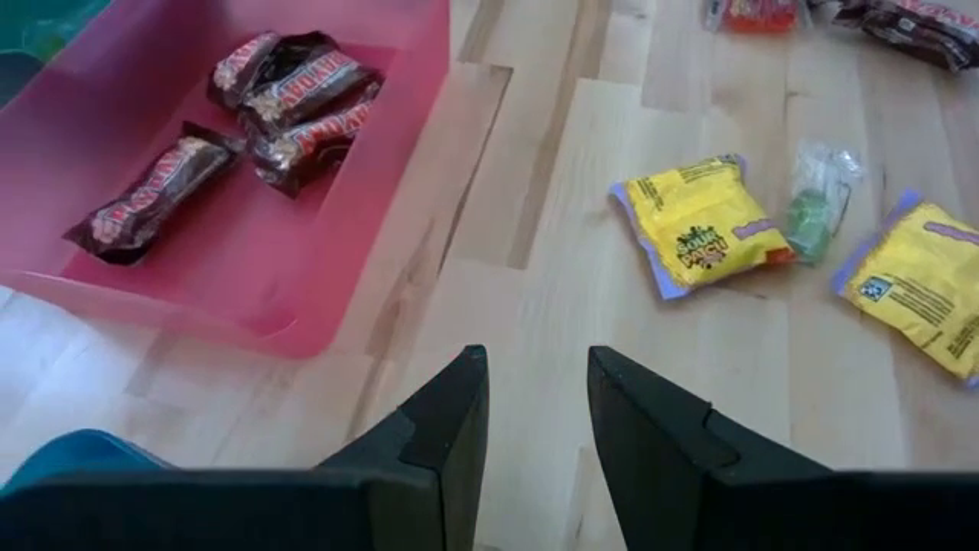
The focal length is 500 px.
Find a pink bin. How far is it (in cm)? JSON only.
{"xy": [242, 282], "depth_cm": 26.5}
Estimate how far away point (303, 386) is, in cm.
23.7
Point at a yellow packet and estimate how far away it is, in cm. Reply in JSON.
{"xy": [709, 234], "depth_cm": 24.6}
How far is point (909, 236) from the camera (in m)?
0.25
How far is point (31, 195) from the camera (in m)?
0.26
